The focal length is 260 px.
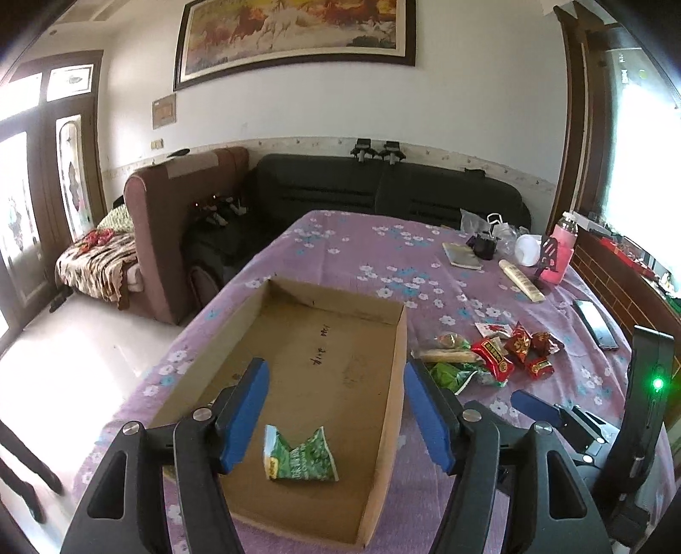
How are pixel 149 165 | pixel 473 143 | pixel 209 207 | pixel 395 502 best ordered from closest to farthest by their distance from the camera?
pixel 395 502 < pixel 149 165 < pixel 209 207 < pixel 473 143

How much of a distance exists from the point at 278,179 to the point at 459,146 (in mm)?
1228

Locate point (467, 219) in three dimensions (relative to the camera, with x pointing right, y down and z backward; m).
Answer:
(0.683, -0.391, -1.204)

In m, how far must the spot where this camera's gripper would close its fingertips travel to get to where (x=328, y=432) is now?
0.137

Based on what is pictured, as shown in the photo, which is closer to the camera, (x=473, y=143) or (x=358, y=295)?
(x=358, y=295)

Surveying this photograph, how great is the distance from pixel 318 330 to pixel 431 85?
1781mm

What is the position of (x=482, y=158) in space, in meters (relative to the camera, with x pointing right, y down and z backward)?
(0.998, -0.923, -1.407)

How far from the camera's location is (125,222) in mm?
1615

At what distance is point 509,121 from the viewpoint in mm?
1211

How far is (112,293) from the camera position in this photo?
3.960ft

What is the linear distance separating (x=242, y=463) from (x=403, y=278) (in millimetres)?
403

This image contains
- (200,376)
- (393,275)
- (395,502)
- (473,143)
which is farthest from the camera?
(473,143)

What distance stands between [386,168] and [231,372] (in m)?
1.503

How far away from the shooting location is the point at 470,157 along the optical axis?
1.422m

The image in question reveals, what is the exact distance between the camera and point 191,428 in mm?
66

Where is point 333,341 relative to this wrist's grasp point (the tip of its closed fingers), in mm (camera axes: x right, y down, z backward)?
(-4, 25, -201)

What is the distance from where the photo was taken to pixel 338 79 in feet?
4.280

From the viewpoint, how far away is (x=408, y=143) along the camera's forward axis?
1477mm

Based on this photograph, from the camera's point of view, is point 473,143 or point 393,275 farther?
point 473,143

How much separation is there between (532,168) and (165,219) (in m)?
2.344

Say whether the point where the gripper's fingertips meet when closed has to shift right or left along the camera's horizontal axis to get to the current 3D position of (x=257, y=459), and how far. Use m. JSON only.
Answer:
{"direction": "left", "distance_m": 0.072}

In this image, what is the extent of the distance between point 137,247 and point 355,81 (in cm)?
165.8

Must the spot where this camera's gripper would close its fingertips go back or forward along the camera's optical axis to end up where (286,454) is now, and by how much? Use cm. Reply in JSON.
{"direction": "forward", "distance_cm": 4.5}

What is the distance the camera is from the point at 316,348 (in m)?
0.319

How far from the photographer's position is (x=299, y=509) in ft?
0.527

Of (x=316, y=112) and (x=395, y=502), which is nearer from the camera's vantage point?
(x=395, y=502)

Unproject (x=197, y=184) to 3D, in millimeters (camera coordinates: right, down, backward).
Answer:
(-760, -601, -1198)
